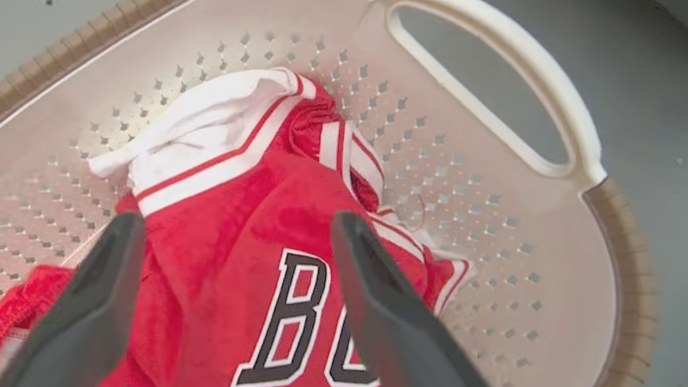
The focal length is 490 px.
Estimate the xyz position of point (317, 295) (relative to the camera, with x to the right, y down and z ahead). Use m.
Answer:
(-0.012, 0.045, 0.216)

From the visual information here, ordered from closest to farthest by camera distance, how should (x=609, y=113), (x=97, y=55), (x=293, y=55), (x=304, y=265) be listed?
(x=97, y=55), (x=304, y=265), (x=293, y=55), (x=609, y=113)

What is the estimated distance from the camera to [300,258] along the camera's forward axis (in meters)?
0.218

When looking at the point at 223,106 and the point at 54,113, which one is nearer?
the point at 54,113

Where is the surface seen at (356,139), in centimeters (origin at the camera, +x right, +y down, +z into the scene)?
(0.7, -3.1, 28.4)

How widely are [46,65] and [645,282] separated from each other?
233 millimetres

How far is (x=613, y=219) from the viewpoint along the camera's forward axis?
7.69 inches

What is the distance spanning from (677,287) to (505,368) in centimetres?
21.1

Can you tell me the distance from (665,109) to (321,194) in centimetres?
30.5

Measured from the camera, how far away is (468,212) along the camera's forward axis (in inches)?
10.12

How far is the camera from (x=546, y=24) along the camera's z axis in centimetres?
40.9

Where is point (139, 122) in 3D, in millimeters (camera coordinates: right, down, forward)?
(-103, -36, 232)

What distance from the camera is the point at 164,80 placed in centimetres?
22.3

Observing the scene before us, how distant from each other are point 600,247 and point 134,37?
20.2 cm

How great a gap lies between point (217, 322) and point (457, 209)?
0.445 ft

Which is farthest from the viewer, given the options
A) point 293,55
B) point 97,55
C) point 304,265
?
point 293,55

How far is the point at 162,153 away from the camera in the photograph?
0.764 feet

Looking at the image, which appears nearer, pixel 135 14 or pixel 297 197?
pixel 135 14

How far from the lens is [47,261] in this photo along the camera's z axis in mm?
264

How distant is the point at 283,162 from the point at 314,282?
0.222 feet

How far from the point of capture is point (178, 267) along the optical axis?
0.205 meters

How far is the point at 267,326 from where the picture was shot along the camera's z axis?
0.662ft

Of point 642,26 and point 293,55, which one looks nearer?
point 293,55
